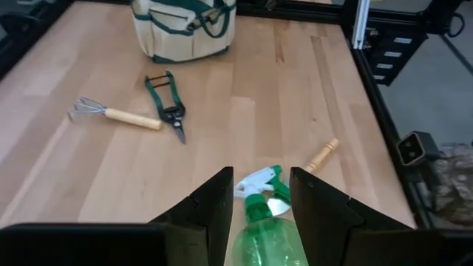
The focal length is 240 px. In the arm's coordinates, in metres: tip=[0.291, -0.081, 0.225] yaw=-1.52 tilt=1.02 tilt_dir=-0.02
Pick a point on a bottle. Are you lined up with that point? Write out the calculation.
Bottle: at (267, 229)
Where the gripper would land if lowered straight down: below the image
Error right in the image ≈ 0.042 m
Error up in the image ≈ 0.033 m
Image right, in the arm's axes = (cos(yaw), sin(yaw)) = (cos(-1.52), sin(-1.52)) = (0.051, -0.999)
Image up, in the arm's axes = (-sin(yaw), cos(yaw)) = (0.999, 0.051)
Move = error right · image right + error up · image up = 0.042 · (0.051, -0.999) + 0.033 · (0.999, 0.051) = (0.035, -0.040) m
Target = tip + move = (0.291, -0.081) + (0.035, -0.040) = (0.326, -0.121) m
Length of the move = √(0.035² + (-0.040)²) = 0.053 m
Lined up (within 0.02 m)? 0.053 ≥ 0.02, so no
